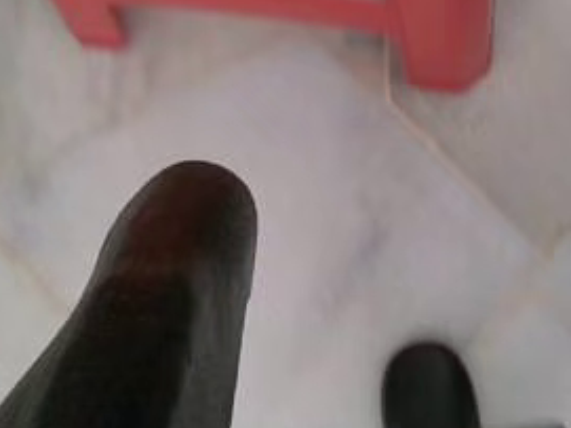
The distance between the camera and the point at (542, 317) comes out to 633 mm.
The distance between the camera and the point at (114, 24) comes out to 653 mm.
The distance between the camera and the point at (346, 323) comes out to 654 mm.
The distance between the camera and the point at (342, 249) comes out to 659 mm.
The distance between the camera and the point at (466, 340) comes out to 639 mm.
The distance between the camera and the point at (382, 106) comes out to 666 mm.
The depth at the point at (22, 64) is 714 mm.
